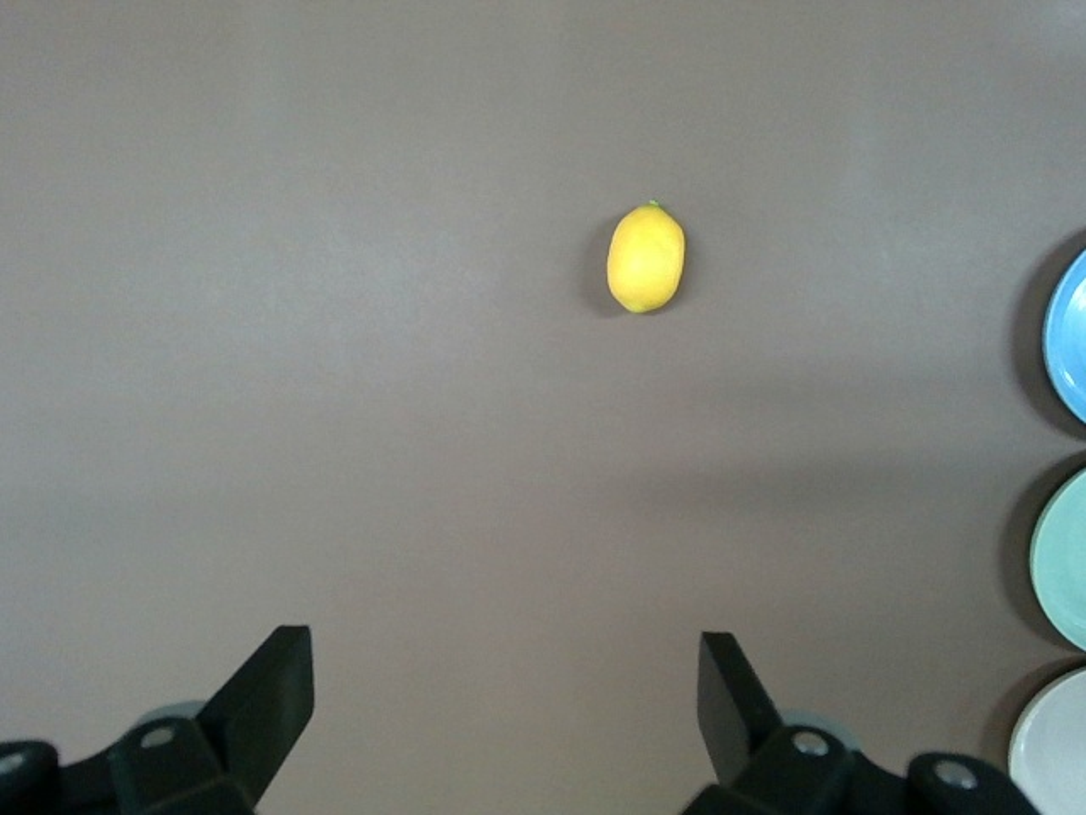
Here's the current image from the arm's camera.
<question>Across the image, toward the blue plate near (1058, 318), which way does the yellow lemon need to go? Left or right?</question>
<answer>right</answer>
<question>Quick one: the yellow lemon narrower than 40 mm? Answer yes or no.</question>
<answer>no</answer>
